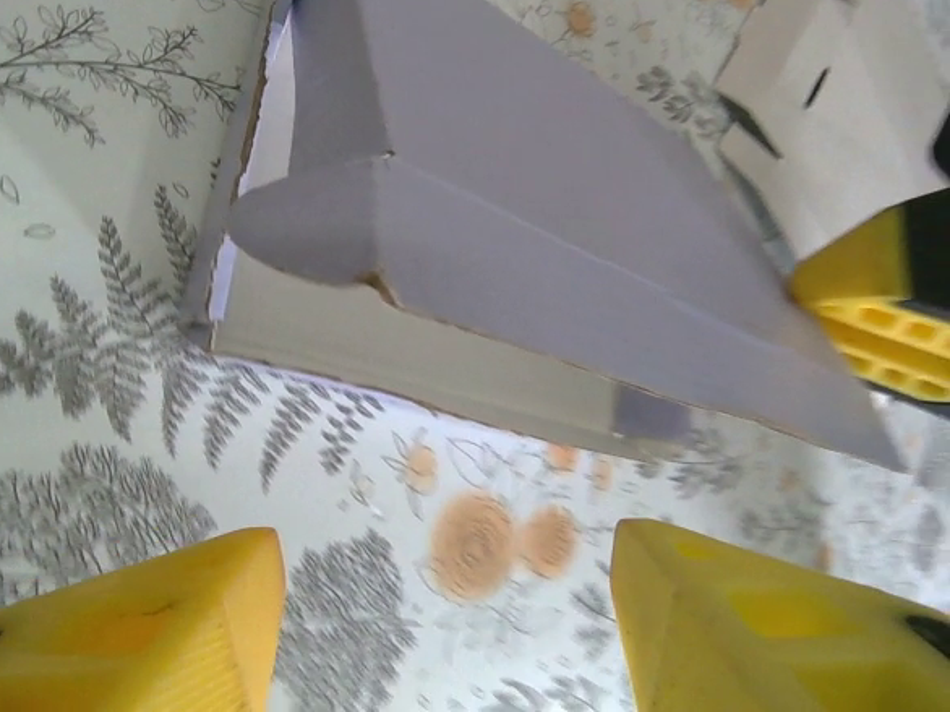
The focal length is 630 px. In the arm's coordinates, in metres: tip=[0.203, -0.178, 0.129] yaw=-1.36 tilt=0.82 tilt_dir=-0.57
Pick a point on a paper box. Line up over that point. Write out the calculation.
Paper box: at (472, 237)
Where the gripper would land: (209, 473)
Gap right in the image ≈ 0.010 m
Gap up in the image ≈ 0.050 m
Image right, in the arm's axes = (cos(yaw), sin(yaw)) = (cos(-1.36), sin(-1.36)) = (0.209, -0.978)
Image up, in the arm's axes = (-sin(yaw), cos(yaw)) = (0.978, 0.209)
Move = gap right × image right + gap up × image up = 0.010 × (0.209, -0.978) + 0.050 × (0.978, 0.209) = (0.051, 0.001) m
Target = tip + move = (0.203, -0.178) + (0.051, 0.001) = (0.254, -0.177) m
Length of the move = √(0.051² + 0.001²) = 0.051 m
Lined up before the move (within 0.02 m)? 0.051 ≥ 0.02, so no
